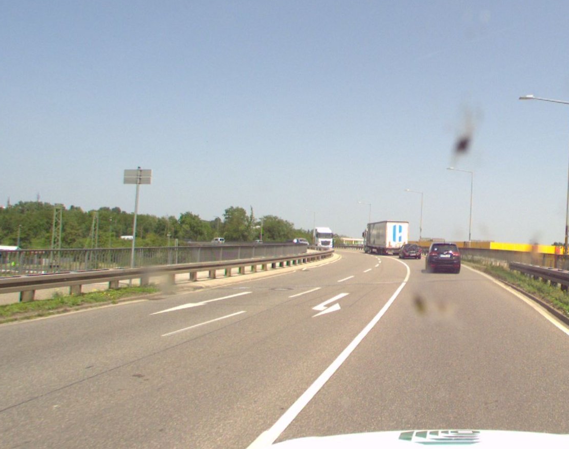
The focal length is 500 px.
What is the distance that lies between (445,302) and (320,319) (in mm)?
3788

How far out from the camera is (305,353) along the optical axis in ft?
23.6

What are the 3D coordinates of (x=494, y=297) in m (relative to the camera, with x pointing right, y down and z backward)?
(5.80, 2.03, -12.96)

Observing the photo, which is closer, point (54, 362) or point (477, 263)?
point (54, 362)

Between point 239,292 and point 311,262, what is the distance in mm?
18499

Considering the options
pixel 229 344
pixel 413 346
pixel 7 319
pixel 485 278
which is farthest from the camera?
pixel 485 278

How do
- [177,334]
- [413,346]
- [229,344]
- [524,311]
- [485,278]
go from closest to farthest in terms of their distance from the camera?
1. [413,346]
2. [229,344]
3. [177,334]
4. [524,311]
5. [485,278]

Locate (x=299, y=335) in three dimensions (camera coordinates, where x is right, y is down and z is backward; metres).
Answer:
(0.32, 1.86, -8.72)

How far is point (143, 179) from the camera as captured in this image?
1596 cm

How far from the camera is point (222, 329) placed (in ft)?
32.0

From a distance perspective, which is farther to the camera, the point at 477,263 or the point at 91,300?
the point at 477,263

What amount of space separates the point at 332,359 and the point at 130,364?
2532 mm

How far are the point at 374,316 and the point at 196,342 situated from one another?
12.4 feet

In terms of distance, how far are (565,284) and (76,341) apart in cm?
957

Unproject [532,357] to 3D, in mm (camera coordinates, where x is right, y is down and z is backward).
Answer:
(3228, 1749, -5935)

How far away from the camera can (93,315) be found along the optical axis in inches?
481

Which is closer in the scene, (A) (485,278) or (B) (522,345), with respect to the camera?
(B) (522,345)

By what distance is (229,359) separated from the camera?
711cm

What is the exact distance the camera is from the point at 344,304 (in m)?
12.8

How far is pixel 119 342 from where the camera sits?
349 inches

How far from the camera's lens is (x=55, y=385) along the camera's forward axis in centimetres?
626

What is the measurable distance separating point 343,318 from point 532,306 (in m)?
4.69

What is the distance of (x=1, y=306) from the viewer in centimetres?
1243
